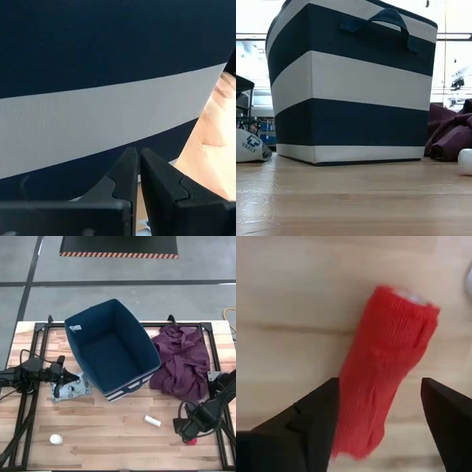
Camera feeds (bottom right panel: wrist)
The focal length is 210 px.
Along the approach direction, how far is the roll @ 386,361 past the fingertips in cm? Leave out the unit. 2.4
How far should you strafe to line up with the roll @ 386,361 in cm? right: 0.2
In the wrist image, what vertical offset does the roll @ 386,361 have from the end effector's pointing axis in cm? up: 0.6
